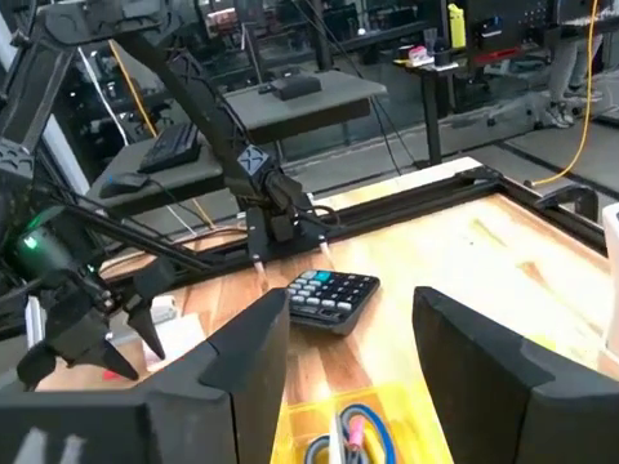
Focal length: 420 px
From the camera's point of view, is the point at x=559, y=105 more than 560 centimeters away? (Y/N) N.
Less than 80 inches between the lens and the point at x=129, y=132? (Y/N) N.
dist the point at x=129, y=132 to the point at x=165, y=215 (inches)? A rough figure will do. Straight line: 104 inches.
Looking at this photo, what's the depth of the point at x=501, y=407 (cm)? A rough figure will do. 6 centimeters.
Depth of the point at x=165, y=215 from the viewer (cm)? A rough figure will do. The depth is 97 centimeters.
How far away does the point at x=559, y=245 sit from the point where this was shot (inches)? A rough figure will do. I'd say 21 inches.
